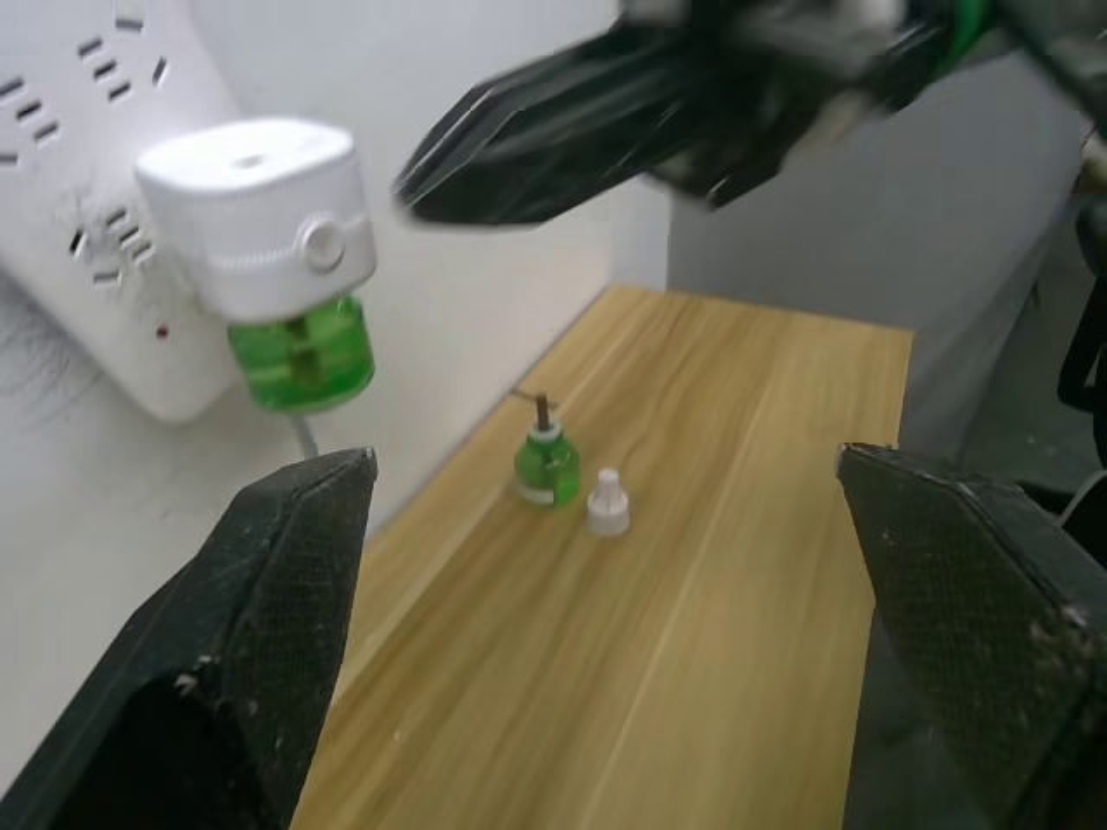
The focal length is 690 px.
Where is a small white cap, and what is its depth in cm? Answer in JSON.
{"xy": [602, 500], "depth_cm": 41.5}
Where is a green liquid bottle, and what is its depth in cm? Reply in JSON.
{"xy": [301, 355], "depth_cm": 21.7}
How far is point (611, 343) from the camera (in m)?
0.615
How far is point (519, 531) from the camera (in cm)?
43.0
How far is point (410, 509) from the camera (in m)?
0.455
